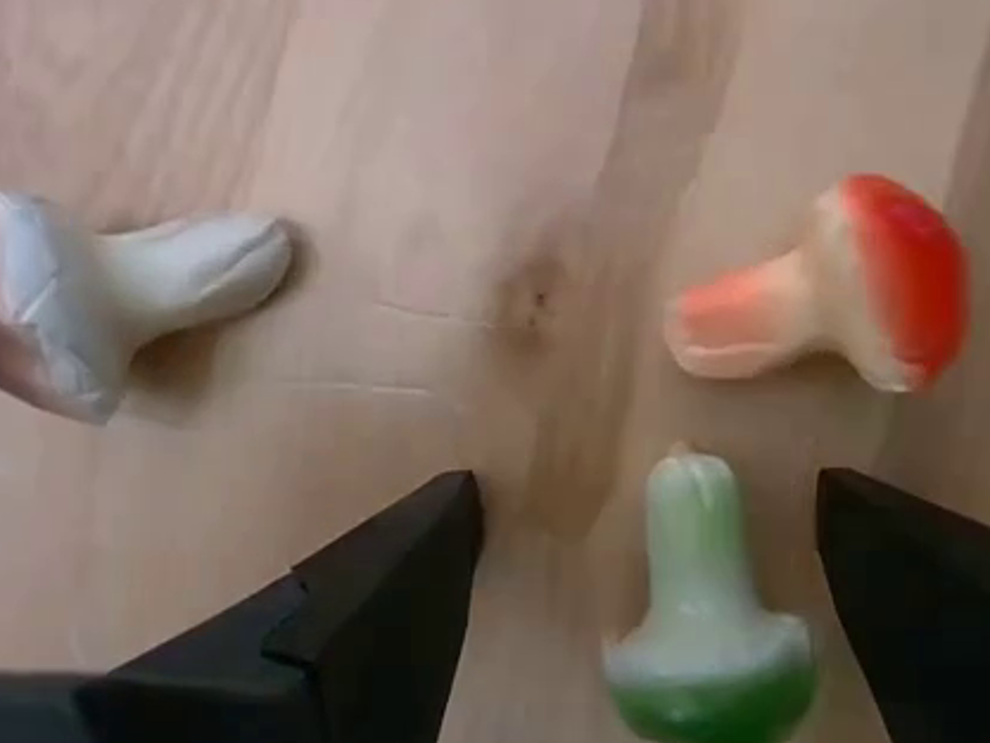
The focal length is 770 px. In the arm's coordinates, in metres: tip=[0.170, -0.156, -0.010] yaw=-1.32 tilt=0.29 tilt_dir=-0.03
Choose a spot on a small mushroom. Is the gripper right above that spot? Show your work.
Small mushroom: at (58, 290)
Spot straight below the gripper: (639, 511)
Offset right in the image ≈ -0.066 m
Offset up in the image ≈ 0.031 m
Image right, in the arm's axes = (cos(yaw), sin(yaw)) = (cos(-1.32), sin(-1.32)) = (0.248, -0.969)
Image up, in the arm's axes = (-sin(yaw), cos(yaw)) = (0.969, 0.248)
Move = offset right · image right + offset up · image up = -0.066 · (0.248, -0.969) + 0.031 · (0.969, 0.248) = (0.014, 0.072) m
Target = tip + move = (0.170, -0.156) + (0.014, 0.072) = (0.184, -0.084) m
Distance to move = √(0.014² + 0.072²) = 0.073 m
Lined up (within 0.02 m)? 0.073 ≥ 0.02, so no
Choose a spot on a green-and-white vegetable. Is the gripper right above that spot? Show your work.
Green-and-white vegetable: at (713, 665)
Spot straight below the gripper: (639, 511)
Offset right in the image ≈ 0.005 m
Offset up in the image ≈ -0.013 m
Image right, in the arm's axes = (cos(yaw), sin(yaw)) = (cos(-1.32), sin(-1.32)) = (0.248, -0.969)
Image up, in the arm's axes = (-sin(yaw), cos(yaw)) = (0.969, 0.248)
Move = offset right · image right + offset up · image up = 0.005 · (0.248, -0.969) + (-0.013) · (0.969, 0.248) = (-0.011, -0.008) m
Target = tip + move = (0.170, -0.156) + (-0.011, -0.008) = (0.159, -0.164) m
Distance to move = √((-0.011)² + (-0.008)²) = 0.014 m
Lined up (within 0.02 m)? 0.014 < 0.02, so yes
